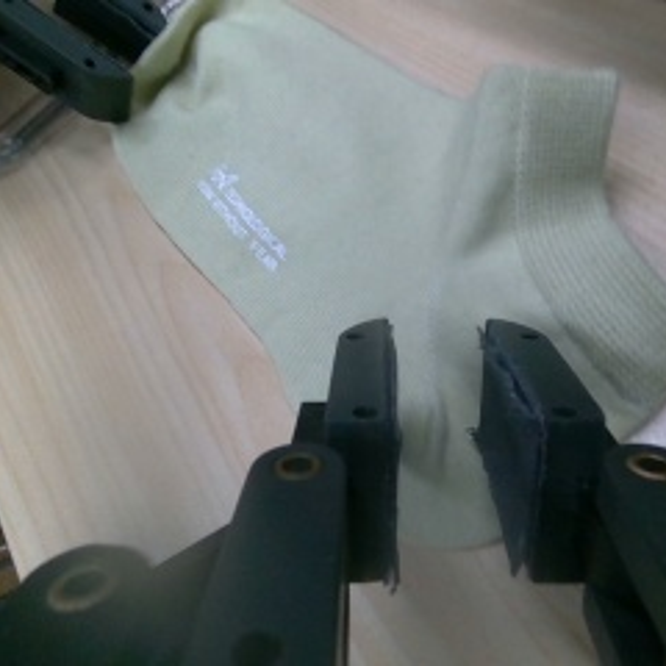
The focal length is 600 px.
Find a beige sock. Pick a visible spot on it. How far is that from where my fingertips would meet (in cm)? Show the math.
Where the fingertips would meet: at (432, 366), depth ≈ 11.2 cm
Beige sock: at (362, 198), depth ≈ 15.0 cm
Ahead = object depth - fingertip depth = 15.0 - 11.2 = 3.8 cm
Right of the fingertips ≈ -1.4 cm
Down from the fingertips ≈ -3.9 cm
Distance = √(ahead² + right² + down²) = √(3.8² + (-1.4)² + (-3.9)²) = 5.6 cm
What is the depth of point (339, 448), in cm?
7.1
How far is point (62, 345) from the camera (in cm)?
16.8
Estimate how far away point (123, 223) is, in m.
0.180
